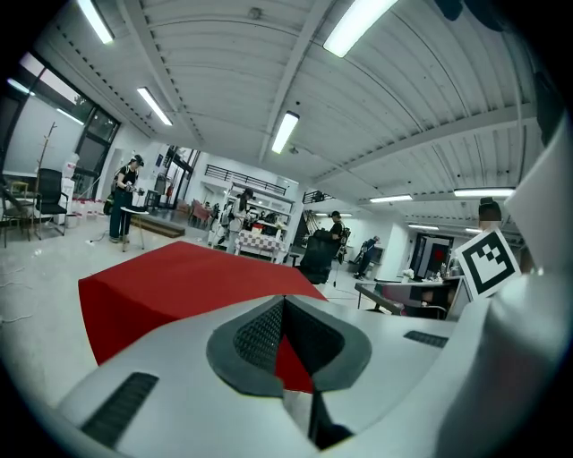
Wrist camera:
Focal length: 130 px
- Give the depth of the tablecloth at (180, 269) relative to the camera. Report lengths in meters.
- 0.413 meters.
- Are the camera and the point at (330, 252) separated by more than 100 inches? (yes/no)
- No.
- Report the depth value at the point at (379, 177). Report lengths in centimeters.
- 268.8 centimeters.
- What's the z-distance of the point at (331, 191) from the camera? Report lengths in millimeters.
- 4310 millimeters.
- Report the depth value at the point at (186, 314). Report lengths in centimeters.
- 23.6 centimeters.
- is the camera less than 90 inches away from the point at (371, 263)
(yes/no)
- No.
